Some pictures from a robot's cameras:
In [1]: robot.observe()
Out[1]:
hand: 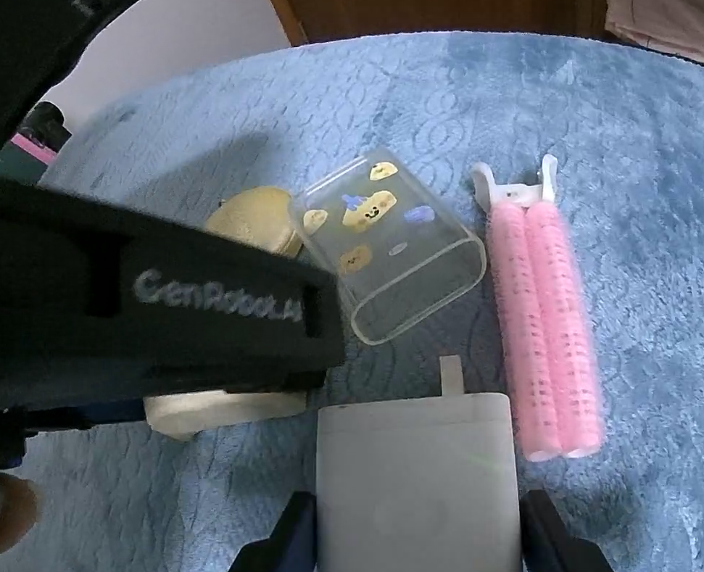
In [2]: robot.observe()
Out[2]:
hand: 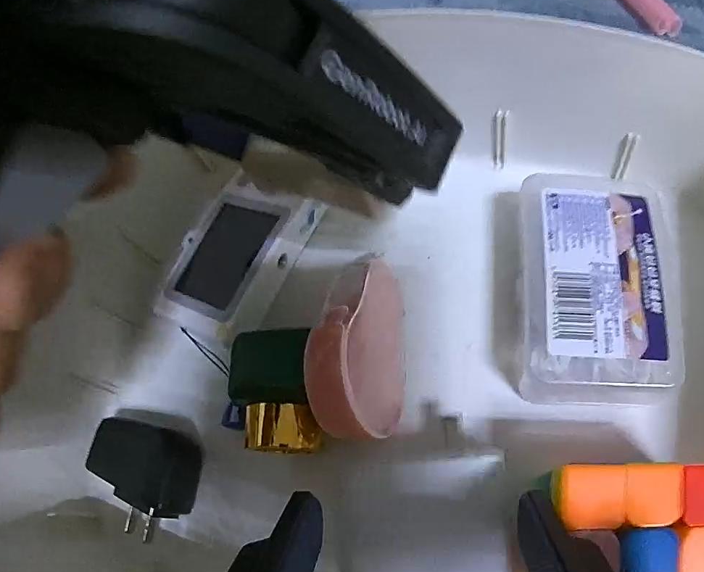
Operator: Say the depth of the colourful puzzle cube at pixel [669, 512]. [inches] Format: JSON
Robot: {"estimate_in": 3.3}
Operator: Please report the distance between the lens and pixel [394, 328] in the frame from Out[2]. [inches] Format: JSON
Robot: {"estimate_in": 6.9}
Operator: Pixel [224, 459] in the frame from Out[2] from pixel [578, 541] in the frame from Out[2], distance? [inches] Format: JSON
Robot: {"estimate_in": 6.0}
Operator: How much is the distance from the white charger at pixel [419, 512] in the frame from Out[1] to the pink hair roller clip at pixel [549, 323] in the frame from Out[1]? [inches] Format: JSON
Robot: {"estimate_in": 2.5}
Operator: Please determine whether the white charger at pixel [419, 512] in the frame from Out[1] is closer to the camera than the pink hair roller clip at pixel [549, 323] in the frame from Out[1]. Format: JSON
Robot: {"estimate": true}
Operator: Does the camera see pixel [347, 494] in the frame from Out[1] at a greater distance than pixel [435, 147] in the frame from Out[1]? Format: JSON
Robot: {"estimate": false}
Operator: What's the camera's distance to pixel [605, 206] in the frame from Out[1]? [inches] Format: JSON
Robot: {"estimate_in": 6.0}
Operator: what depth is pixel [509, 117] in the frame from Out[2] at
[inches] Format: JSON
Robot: {"estimate_in": 7.3}
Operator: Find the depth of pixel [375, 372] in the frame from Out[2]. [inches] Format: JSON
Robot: {"estimate_in": 6.1}
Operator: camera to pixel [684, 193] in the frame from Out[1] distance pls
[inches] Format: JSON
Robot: {"estimate_in": 5.7}
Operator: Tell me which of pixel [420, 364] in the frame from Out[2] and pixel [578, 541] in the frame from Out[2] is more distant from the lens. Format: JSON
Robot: {"estimate": "pixel [420, 364] in the frame from Out[2]"}
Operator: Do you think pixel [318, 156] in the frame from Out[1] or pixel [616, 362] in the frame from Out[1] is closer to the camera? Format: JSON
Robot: {"estimate": "pixel [616, 362] in the frame from Out[1]"}
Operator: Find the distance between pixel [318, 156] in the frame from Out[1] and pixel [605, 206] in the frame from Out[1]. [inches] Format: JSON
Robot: {"estimate_in": 5.3}
